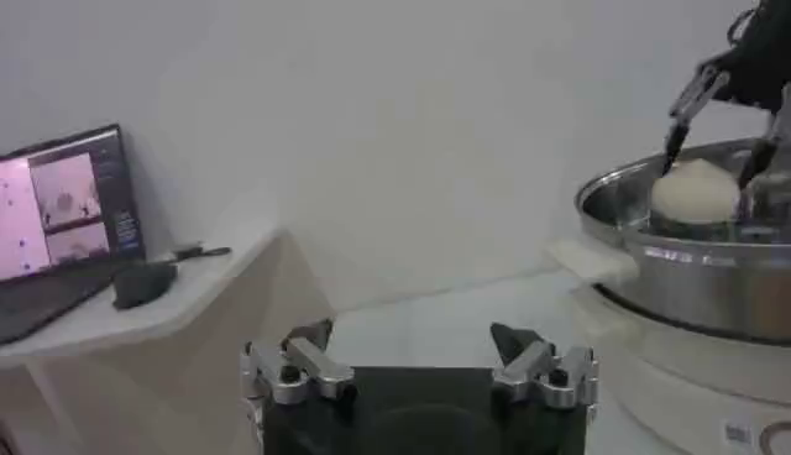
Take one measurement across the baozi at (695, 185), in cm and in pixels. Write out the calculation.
True span: about 6.9 cm
Edges: (695, 160), (695, 223)
Apparent span = 223 - 160 = 63 px
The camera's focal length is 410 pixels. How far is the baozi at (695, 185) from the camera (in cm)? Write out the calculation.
Depth = focal length * true span / apparent span = 410 * 6.9 / 63 = 44.9 cm
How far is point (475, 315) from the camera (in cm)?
67.2
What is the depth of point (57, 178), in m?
0.766
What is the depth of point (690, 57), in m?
0.623
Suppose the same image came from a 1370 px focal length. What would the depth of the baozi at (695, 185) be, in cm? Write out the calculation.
Depth = focal length * true span / apparent span = 1370 * 6.9 / 63 = 150.0 cm
